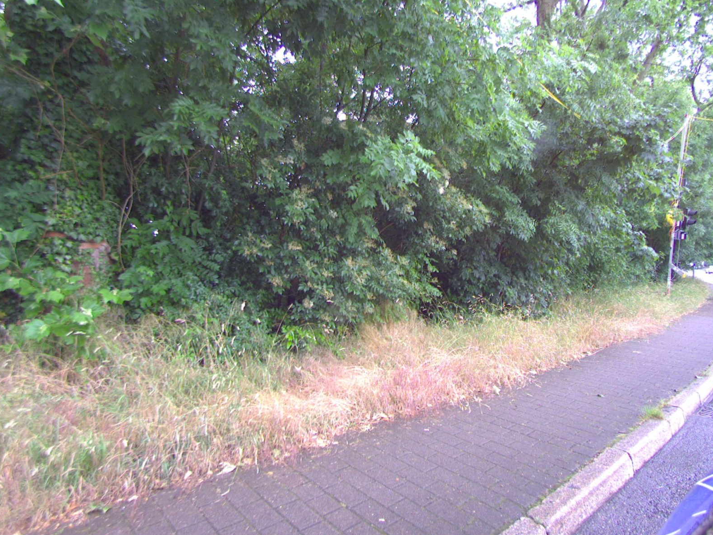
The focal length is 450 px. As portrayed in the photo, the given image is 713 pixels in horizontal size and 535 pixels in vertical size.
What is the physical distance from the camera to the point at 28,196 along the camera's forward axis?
11.8 ft

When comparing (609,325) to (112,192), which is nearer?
(112,192)

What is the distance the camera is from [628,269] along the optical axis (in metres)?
13.2

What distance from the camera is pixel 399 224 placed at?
20.6 feet

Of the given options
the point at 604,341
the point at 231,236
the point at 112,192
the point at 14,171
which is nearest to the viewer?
the point at 14,171

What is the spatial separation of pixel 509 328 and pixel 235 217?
369 cm

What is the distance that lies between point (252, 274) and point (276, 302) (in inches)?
32.6

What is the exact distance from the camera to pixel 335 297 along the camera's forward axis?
4983 mm

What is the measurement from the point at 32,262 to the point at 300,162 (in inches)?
96.6

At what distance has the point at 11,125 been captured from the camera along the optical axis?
378 cm

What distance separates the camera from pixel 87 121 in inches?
156

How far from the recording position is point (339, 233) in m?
5.12

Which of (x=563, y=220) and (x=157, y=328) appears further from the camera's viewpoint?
(x=563, y=220)

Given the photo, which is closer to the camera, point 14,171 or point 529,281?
point 14,171

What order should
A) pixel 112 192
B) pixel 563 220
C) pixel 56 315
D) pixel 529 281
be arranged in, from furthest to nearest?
pixel 529 281 > pixel 563 220 > pixel 112 192 > pixel 56 315

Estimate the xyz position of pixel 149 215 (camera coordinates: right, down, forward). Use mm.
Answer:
(-2054, -495, 4427)

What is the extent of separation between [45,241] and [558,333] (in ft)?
21.6

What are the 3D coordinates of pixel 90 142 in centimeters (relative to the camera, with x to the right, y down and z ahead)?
(-238, -108, 397)

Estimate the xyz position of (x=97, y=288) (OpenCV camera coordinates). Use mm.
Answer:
(-2344, 177, 4032)

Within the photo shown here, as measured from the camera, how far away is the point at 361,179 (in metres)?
3.84

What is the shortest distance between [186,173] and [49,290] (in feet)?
6.02

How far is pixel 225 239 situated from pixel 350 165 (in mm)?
1588

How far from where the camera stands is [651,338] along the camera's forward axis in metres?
8.16
